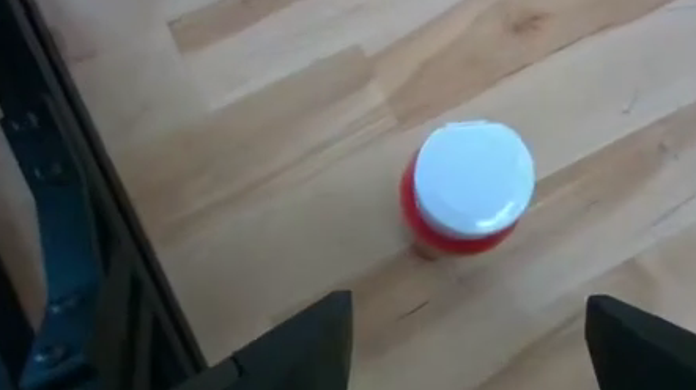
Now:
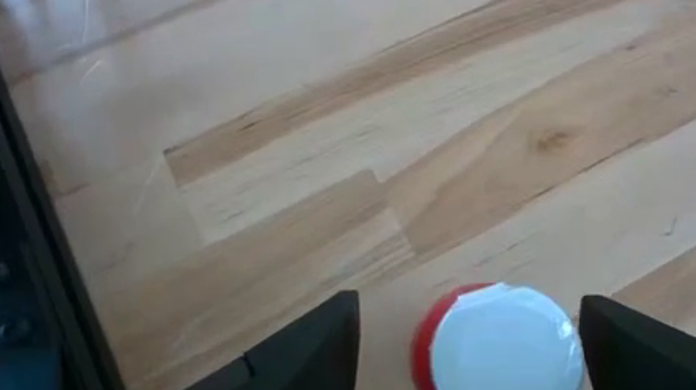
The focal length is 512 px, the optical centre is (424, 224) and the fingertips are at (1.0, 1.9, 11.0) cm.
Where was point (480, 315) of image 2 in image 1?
[459, 136]
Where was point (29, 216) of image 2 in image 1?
[50, 75]
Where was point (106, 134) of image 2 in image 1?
[112, 5]
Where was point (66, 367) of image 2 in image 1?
[97, 208]
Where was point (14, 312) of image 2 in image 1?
[48, 156]
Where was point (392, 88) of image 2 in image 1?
out of view
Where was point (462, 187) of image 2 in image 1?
[442, 64]
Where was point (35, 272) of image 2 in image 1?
[61, 124]
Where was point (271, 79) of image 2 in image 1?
out of view
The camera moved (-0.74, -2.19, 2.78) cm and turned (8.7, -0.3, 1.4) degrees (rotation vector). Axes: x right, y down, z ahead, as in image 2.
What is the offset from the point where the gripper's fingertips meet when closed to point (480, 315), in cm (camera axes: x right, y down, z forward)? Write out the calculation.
In image 1: (459, 136)
Lens distortion: small
Without the rotation = (459, 136) rotated by (-8.7, 0.3, -1.4) degrees = (460, 214)
Disparity in y = 214 - 315 = -101 px
Pixels from centre = 214 - 224 = -10 px
Depth = (focal length × move down - pixels from centre × move ahead) / disparity = (512 × (-2.19) - (-10) × 2.78) / (-101) = (-1121.28 - (-27.8)) / (-101) = -1093.48 / (-101) = 10.8 cm
Right of the camera = (x - centre x) × depth / focal length = (480 - 424) × 10.8 / 512 = 1.2 cm
Down from the camera = (y - centre y) × depth / focal length = (315 - 224) × 10.8 / 512 = 1.9 cm
From the fingertips = (right, down, depth) - fingertips = (1.2, 1.9, 10.8) - (1.0, 1.9, 11.0) = (0.2, 0.0, -0.2) cm
Between the fingers? yes
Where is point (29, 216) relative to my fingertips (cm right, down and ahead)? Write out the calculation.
In image 1: (50, 75)
Lens distortion: small
Without the rotation = (50, 75) rotated by (-8.7, 0.3, -1.4) degrees = (63, 165)
Disparity in y = 165 - 216 = -51 px
Pixels from centre = 165 - 224 = -59 px
Depth = (focal length × move down - pixels from centre × move ahead) / disparity = (512 × (-2.19) - (-59) × 2.78) / (-51) = (-1121.28 - (-164.02)) / (-51) = -957.26 / (-51) = 18.8 cm
Right of the camera ≈ -14.8 cm
Down from the camera ≈ -0.3 cm
From the fingertips = (right, down, depth) - fingertips = (-14.8, -0.3, 18.8) - (1.0, 1.9, 11.0) = (-15.8, -2.2, 7.8) cm
Between the fingers? no
